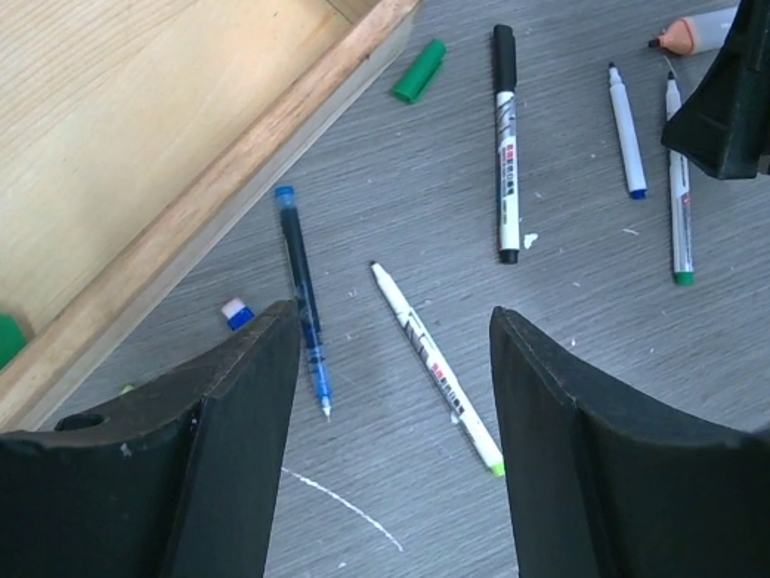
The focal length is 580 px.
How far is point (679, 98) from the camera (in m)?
0.361
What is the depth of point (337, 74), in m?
0.272
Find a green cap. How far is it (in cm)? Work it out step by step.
Position in the image: (418, 70)
Edge pixels: (400, 100), (443, 43)
Size in pixels = sqrt((443 - 400)**2 + (100 - 43)**2) = 71 px
Real size ~ 4.2 cm
Depth = focal length * real size / size in pixels = 580 * 4.2 / 71 = 34.3 cm
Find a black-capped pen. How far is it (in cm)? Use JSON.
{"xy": [504, 142], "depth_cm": 33.0}
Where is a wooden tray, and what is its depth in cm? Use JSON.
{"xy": [151, 87], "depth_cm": 30.2}
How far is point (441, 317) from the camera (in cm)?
31.7
